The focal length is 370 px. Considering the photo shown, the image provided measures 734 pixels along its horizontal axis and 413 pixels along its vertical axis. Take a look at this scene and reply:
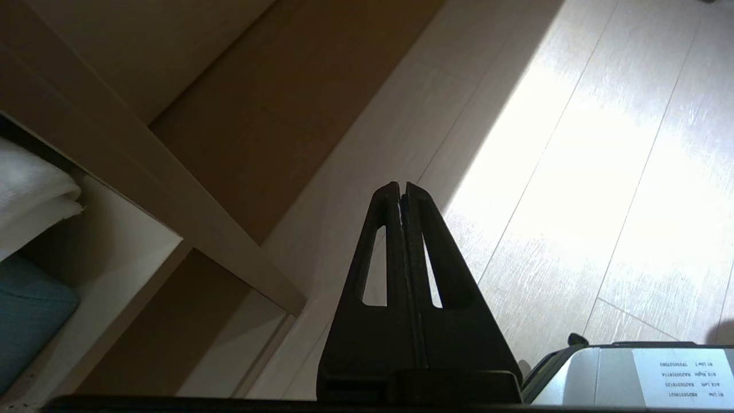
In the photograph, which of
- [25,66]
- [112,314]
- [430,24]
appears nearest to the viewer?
[25,66]

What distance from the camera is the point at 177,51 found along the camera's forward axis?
807 mm

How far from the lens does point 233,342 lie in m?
0.59

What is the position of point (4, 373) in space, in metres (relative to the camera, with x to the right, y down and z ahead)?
(-0.228, 0.103, 0.230)

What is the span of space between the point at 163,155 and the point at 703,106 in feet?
3.62

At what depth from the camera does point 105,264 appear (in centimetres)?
27.3

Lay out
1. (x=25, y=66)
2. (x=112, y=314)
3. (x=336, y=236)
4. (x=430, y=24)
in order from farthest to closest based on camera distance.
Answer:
1. (x=430, y=24)
2. (x=336, y=236)
3. (x=112, y=314)
4. (x=25, y=66)

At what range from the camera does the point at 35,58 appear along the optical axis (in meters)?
0.14

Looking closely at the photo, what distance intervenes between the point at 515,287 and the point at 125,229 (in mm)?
628

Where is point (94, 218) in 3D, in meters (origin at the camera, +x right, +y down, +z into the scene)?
(-0.216, 0.007, 0.289)

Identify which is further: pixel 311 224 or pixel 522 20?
pixel 522 20

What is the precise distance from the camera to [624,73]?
0.88 metres

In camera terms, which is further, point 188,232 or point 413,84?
point 413,84

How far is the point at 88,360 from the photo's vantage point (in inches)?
9.95

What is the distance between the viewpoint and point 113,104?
18.2 cm

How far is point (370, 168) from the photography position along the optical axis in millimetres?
794

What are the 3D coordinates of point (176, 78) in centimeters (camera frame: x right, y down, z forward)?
(-43.6, -29.9, 83.7)

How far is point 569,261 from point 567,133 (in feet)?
0.97

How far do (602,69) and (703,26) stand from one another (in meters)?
0.32

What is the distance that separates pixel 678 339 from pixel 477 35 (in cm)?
77.8

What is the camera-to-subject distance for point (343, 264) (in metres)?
0.71

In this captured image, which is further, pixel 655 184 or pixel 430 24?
pixel 430 24

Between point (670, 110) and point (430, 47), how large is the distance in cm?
56.9
